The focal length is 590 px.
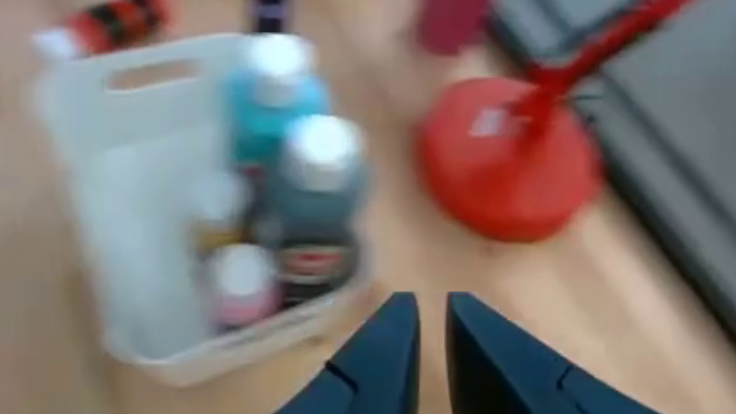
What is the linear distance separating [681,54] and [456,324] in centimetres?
223.0

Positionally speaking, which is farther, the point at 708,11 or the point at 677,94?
the point at 708,11

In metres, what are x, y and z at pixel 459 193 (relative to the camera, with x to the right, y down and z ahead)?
(0.067, -0.010, 0.424)

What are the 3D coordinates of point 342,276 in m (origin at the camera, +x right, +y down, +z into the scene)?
(-0.013, 0.037, 0.316)

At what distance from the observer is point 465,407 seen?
0.097 meters

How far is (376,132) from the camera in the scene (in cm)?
47.1

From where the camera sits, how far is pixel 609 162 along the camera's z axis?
480 millimetres

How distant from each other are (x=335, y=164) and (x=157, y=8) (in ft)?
0.973

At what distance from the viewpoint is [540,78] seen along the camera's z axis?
1.343ft

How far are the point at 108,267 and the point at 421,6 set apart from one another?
327 millimetres

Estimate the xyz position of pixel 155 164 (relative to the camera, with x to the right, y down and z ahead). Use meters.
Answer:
(-0.148, -0.029, 0.416)

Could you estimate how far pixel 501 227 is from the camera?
0.425m

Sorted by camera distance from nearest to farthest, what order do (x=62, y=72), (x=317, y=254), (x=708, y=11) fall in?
(x=317, y=254)
(x=62, y=72)
(x=708, y=11)

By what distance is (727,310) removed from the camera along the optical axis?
0.423 metres

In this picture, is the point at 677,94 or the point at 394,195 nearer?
the point at 394,195

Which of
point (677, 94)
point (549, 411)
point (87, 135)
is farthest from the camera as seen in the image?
point (677, 94)

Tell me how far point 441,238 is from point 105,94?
0.803 ft

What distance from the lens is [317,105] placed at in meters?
0.288

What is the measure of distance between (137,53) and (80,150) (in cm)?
8.1

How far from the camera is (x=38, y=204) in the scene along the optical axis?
38.8cm

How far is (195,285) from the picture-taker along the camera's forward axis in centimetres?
37.5

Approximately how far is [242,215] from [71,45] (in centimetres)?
23.2

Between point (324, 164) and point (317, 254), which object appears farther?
point (317, 254)
